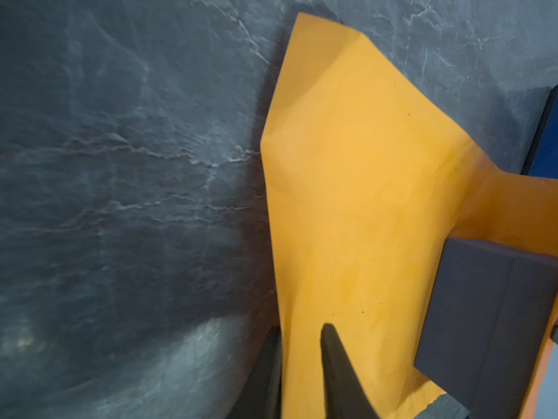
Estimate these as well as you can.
How far would I have to move to get from the surface at (382, 285) to the gift box at (484, 319) in a straight line in cm?
Roughly 9.5 cm in a straight line.
How far would I have to move to get from the surface at (195, 147) to the surface at (219, 228) in a straight line in cm?
Roughly 3.1 cm in a straight line.
How far would I have to move to get from the surface at (489, 296) to the surface at (258, 83) in a straight line in cm?
Roughly 21.9 cm in a straight line.
